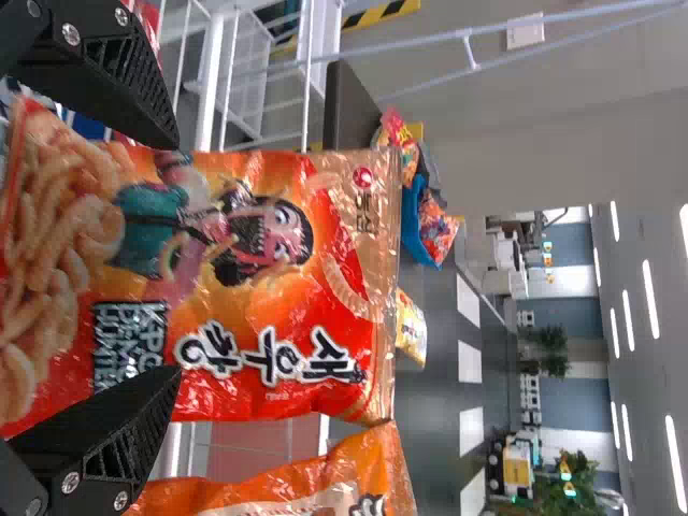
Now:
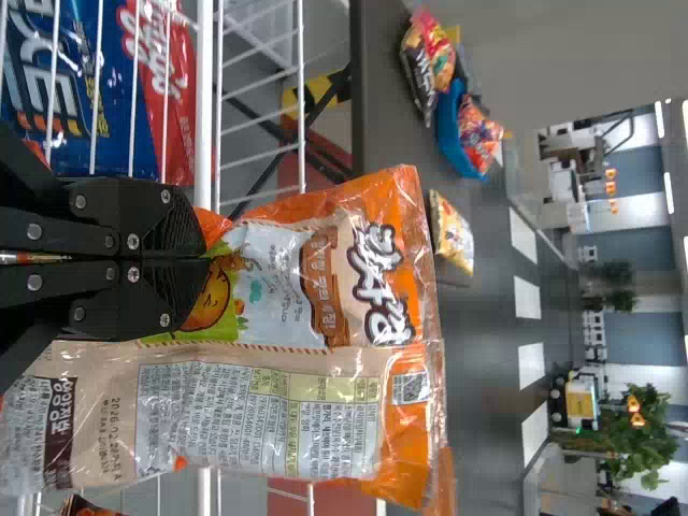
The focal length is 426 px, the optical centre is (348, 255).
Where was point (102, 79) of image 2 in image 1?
hidden
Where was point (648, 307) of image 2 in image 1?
[579, 373]
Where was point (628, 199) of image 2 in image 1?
[562, 269]
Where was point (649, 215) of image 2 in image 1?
[581, 286]
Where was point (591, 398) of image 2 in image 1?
[527, 465]
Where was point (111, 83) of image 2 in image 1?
hidden
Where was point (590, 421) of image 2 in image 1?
[526, 490]
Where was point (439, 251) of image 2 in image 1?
[395, 344]
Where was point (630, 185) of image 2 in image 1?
[564, 257]
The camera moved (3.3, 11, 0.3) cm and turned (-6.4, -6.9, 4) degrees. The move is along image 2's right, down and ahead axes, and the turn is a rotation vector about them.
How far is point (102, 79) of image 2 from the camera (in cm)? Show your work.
Same point in image 1: hidden, so can't triangulate
Depth ≈ 29.4 cm
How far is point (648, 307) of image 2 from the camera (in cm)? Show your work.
Same point in image 1: (579, 373)
Lens distortion: small
With the camera's turn undone = (579, 373) rotated by (6.4, 6.9, -4) degrees = (651, 311)
Parallax in y = 311 − 307 = 4 px, too small to triangulate
Depth ≈ 782.2 cm
